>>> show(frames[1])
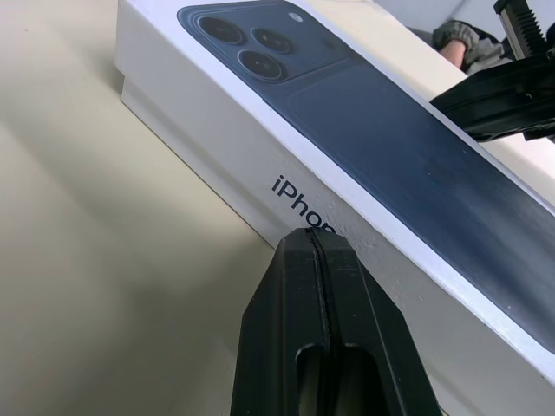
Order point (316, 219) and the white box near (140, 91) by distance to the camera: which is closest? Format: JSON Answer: {"result": "point (316, 219)"}
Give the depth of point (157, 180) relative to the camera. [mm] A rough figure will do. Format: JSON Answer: {"result_mm": 123}
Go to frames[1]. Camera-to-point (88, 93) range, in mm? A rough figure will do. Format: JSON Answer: {"result_mm": 137}
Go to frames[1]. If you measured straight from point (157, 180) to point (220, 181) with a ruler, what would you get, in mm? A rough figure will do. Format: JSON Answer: {"result_mm": 25}
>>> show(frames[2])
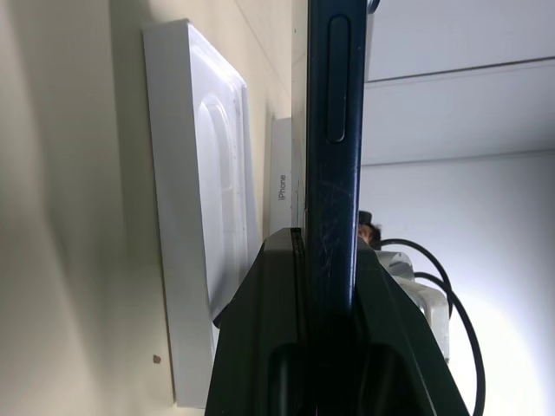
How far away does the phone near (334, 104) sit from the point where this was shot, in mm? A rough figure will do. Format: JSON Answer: {"result_mm": 62}
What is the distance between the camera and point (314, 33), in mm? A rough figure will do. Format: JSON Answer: {"result_mm": 62}
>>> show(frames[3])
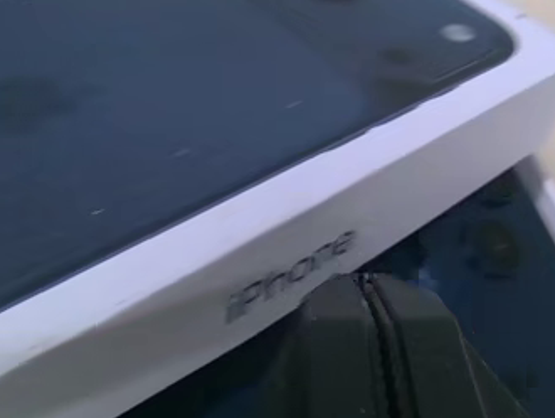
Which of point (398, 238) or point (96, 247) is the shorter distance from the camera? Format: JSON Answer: {"result": "point (96, 247)"}
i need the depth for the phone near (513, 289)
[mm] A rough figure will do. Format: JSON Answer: {"result_mm": 146}
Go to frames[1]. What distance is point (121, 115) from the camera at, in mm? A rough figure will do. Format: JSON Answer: {"result_mm": 136}
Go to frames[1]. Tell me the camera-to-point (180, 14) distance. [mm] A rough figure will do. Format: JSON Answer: {"result_mm": 111}
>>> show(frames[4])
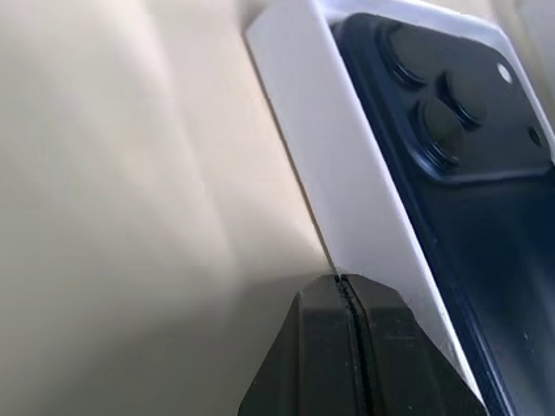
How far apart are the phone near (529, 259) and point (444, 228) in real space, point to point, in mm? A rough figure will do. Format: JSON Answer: {"result_mm": 30}
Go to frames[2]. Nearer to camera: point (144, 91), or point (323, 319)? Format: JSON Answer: {"result": "point (323, 319)"}
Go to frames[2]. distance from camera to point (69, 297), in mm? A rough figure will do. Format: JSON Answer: {"result_mm": 115}
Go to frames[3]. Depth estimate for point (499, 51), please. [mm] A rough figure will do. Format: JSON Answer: {"result_mm": 142}
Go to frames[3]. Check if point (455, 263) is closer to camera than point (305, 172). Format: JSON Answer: {"result": false}
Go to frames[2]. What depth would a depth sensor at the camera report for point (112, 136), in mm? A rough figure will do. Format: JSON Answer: {"result_mm": 137}
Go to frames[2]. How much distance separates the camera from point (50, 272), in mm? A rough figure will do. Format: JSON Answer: {"result_mm": 108}
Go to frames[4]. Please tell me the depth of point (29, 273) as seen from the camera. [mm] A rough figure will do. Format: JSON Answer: {"result_mm": 75}
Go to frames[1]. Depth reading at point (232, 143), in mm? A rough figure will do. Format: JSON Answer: {"result_mm": 102}
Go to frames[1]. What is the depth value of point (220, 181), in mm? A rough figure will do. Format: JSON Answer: {"result_mm": 117}
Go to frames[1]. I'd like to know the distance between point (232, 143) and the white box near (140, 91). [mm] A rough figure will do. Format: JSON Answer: {"result_mm": 47}
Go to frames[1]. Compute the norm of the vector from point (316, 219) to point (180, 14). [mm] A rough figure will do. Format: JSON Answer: {"result_mm": 81}
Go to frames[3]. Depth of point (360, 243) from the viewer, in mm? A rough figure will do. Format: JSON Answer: {"result_mm": 125}
